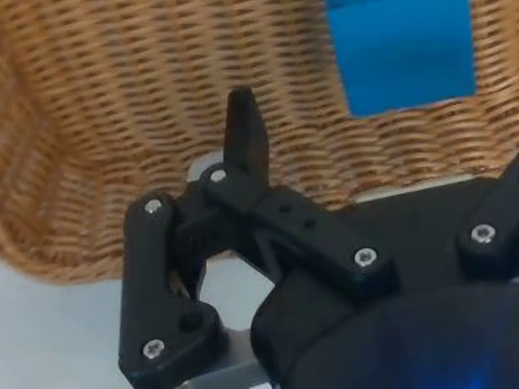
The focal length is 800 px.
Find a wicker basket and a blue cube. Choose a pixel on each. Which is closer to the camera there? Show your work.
Wicker basket: pixel (58, 50), depth: about 35.4 cm
Blue cube: pixel (397, 17), depth: about 28.6 cm
Compare the depths: 28.6 < 35.4
Closer: blue cube
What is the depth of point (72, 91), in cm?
36.9
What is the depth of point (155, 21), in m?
0.345
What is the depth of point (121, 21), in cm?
34.5
